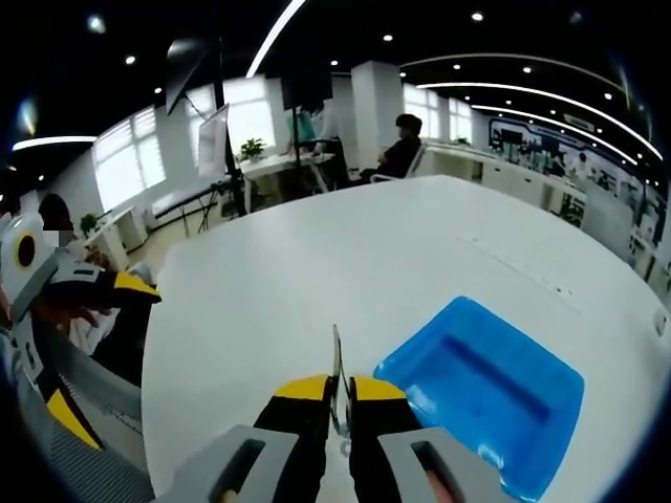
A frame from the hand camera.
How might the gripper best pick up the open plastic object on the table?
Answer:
It should grasp the object firmly by its raised rim and lift slowly while keeping it level.
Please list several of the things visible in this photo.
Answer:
Tray, grippers, tables, people, chair, plants, windows, ceiling lights
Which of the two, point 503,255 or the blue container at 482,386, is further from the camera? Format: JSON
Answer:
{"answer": "point 503,255"}
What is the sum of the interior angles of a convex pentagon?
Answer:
The interior angles of a convex pentagon sum to 540 degrees.
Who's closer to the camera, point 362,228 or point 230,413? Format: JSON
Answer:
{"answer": "point 230,413"}
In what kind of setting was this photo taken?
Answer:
An indoor office or workspace
